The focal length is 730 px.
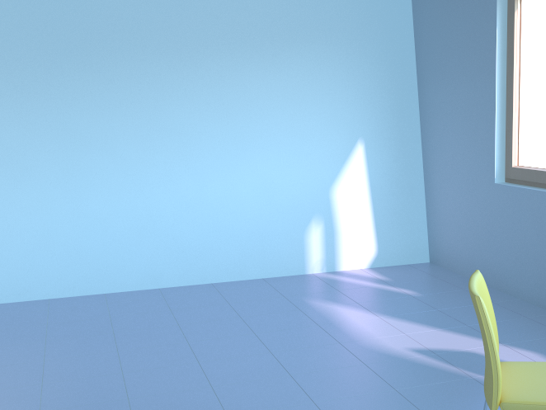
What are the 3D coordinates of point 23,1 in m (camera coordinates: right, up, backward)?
(-1.69, 1.38, -5.02)

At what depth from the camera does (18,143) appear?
5.01 m

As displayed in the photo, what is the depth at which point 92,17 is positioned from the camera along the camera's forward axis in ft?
16.9

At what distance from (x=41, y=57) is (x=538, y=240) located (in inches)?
136

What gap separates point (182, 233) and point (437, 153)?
6.55 ft

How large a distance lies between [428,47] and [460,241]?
4.85 feet

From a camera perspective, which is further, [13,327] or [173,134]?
[173,134]

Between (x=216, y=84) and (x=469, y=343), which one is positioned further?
(x=216, y=84)

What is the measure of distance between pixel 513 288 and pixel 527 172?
75cm

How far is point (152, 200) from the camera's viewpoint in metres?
5.25

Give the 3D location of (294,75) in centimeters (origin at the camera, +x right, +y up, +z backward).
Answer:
(16, 96, -552)

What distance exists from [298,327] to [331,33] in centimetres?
243

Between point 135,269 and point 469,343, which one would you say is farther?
point 135,269

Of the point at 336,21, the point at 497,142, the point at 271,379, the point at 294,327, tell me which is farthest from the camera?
the point at 336,21

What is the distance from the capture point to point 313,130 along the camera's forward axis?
555cm

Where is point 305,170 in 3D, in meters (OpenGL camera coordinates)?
(0.25, 0.26, -5.53)

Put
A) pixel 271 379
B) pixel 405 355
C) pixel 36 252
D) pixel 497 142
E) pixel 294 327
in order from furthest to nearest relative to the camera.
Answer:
1. pixel 36 252
2. pixel 497 142
3. pixel 294 327
4. pixel 405 355
5. pixel 271 379

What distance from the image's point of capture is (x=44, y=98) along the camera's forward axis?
16.5ft

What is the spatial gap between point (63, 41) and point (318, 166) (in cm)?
203

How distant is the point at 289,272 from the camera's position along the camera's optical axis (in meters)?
5.54

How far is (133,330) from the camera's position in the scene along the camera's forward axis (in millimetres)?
4341

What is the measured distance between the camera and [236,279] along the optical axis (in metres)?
5.46

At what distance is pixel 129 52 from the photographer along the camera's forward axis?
520 centimetres
